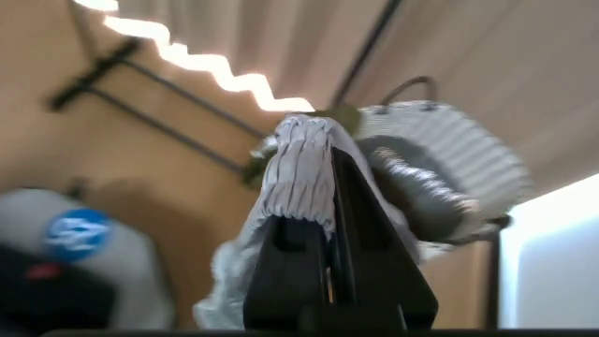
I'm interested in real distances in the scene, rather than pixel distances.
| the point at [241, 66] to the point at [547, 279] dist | 44.2 inches |
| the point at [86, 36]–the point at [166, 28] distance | 9.4 inches |
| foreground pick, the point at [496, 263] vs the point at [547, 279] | The point at [547, 279] |
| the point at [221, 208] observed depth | 34.1 inches |
